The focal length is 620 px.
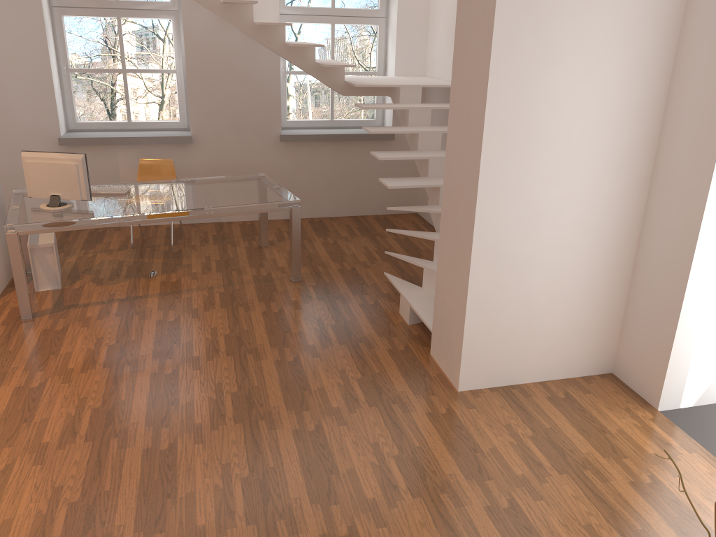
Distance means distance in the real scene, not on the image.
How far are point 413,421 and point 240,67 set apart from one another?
4576 millimetres

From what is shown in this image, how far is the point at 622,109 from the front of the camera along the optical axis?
3.50 m

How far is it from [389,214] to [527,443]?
15.0 feet

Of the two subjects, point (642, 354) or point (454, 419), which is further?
point (642, 354)

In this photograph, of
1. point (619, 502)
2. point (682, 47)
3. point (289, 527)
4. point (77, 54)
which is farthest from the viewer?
point (77, 54)

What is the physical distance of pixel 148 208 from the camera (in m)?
4.95

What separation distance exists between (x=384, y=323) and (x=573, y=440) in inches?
68.7

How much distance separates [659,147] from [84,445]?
11.9 feet

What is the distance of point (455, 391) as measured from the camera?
3924 mm

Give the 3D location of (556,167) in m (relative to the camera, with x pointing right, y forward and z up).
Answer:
(1.13, 3.53, 0.57)

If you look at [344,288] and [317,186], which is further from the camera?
[317,186]

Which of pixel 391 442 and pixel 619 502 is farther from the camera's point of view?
pixel 391 442

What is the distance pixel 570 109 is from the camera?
3.42m

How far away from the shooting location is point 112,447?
332 centimetres

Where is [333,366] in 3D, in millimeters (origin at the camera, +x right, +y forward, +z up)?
(-167, 4179, -657)

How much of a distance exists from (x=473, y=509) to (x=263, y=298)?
2758mm

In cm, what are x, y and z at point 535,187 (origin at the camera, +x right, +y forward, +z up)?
(101, 354, 46)

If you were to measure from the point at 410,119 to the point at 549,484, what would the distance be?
3711 mm

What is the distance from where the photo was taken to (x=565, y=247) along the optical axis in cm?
373

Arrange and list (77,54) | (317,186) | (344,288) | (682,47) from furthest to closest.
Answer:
1. (77,54)
2. (317,186)
3. (344,288)
4. (682,47)

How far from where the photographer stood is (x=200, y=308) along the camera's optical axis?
498 centimetres

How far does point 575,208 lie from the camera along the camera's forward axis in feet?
12.0

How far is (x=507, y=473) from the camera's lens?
3201 mm
